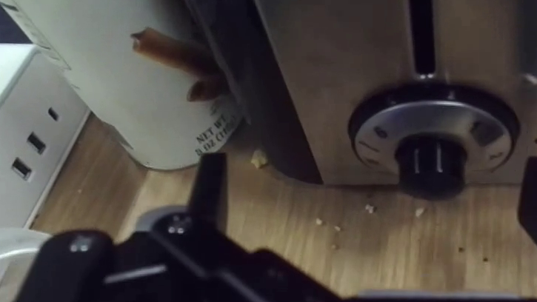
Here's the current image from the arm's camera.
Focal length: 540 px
- the knob aperture needed (millimeters): 20
- the toaster seen at (478, 9) distance from the white tube seen at (78, 1) (millimeters): 119
- shallower of the toaster and the knob: toaster
